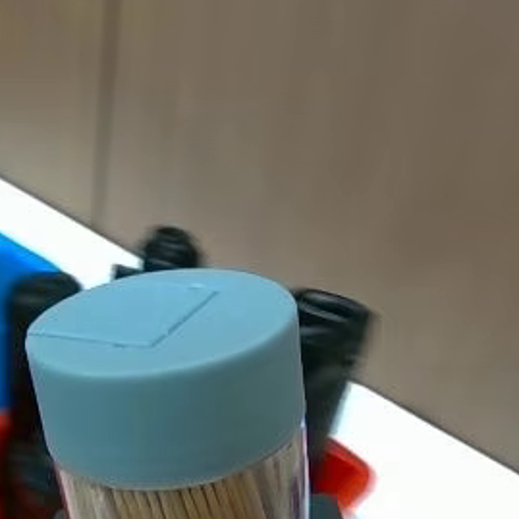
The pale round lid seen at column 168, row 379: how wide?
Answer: 4.3cm
